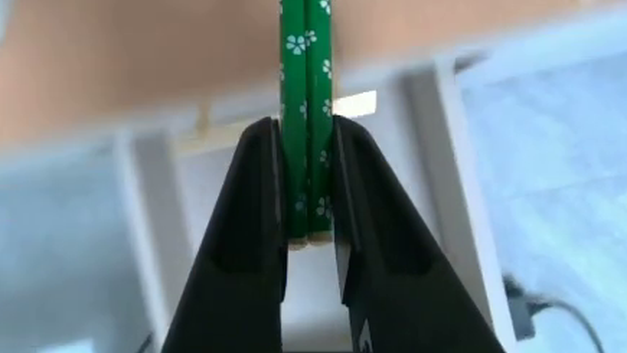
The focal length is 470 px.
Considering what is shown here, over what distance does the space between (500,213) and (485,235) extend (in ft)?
1.856

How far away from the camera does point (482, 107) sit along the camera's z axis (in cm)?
97.5

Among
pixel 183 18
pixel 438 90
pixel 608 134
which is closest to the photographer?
pixel 183 18

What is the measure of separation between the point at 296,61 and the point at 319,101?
0.49 inches

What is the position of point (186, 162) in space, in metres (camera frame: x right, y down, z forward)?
(-0.166, -0.019, 0.605)

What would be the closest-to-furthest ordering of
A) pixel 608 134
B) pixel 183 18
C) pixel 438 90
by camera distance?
pixel 183 18 < pixel 438 90 < pixel 608 134

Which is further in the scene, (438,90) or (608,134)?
(608,134)

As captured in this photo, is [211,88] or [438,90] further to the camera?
[438,90]

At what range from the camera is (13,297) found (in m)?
1.027

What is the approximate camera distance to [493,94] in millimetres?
971

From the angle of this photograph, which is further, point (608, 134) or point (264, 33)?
point (608, 134)

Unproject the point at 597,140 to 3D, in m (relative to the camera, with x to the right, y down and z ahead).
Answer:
(0.560, -0.074, 0.987)

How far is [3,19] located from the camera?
7.97 inches

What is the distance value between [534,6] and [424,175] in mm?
405

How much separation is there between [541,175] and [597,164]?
0.357 ft

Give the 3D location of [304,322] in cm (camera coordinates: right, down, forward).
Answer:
(-1.3, 18.7, 62.6)

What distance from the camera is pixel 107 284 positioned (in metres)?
1.020

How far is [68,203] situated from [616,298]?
3.765 feet

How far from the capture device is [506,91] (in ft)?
3.185

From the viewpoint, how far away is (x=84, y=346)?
104.1 centimetres

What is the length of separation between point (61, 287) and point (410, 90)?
881 mm

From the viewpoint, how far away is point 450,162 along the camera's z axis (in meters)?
0.502

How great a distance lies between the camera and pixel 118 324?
3.390 ft
